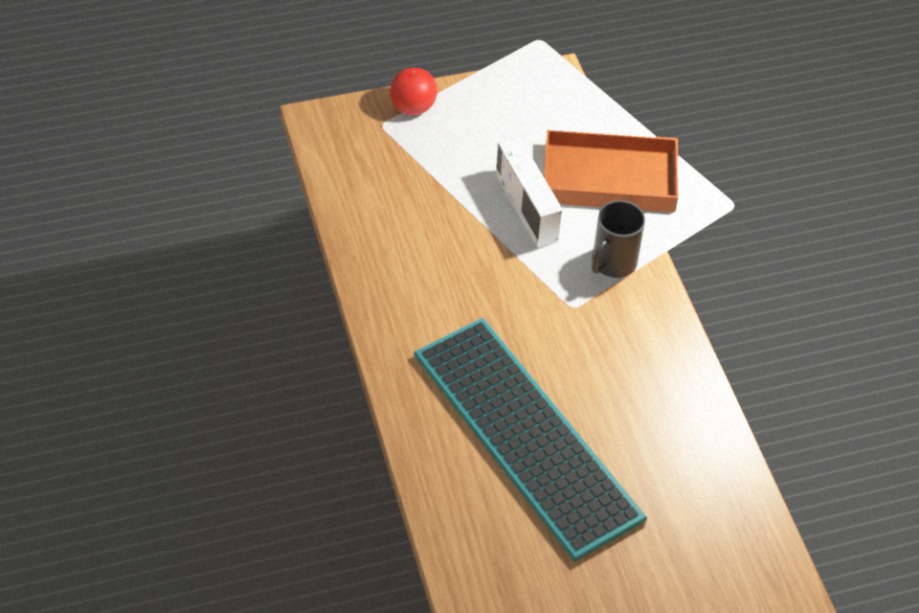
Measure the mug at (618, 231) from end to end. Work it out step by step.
Physical span ≈ 12.4 cm
Edges: (611, 277), (624, 201)
Apparent span = √((624 - 611)² + (277 - 201)²) = 77 px
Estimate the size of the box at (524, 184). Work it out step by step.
Physical span ≈ 19.5 cm
Edges: (500, 142), (557, 241)
Apparent span = √((557 - 500)² + (241 - 142)²) = 114 px
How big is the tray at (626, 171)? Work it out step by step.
Physical span ≈ 23.0 cm
Edges: (544, 166), (678, 175)
Apparent span = √((678 - 544)² + (175 - 166)²) = 134 px
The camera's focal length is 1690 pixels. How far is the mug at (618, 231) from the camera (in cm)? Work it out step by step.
Distance = focal length × physical span / apparent span = 1690 × 12.4 / 77 = 272.2 cm
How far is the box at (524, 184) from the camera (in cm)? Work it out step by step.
Distance = focal length × physical span / apparent span = 1690 × 19.5 / 114 = 289.1 cm
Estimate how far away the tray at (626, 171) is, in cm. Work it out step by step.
Distance = focal length × physical span / apparent span = 1690 × 23.0 / 134 = 290.1 cm
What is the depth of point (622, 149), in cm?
292.2
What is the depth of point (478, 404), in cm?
256.4
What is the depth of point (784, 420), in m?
3.352
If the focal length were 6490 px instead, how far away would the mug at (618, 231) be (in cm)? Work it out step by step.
Distance = focal length × physical span / apparent span = 6490 × 12.4 / 77 = 1045.1 cm
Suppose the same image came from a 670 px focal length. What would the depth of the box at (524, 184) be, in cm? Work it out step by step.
Distance = focal length × physical span / apparent span = 670 × 19.5 / 114 = 114.6 cm
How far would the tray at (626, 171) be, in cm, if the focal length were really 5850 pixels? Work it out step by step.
Distance = focal length × physical span / apparent span = 5850 × 23.0 / 134 = 1004.1 cm
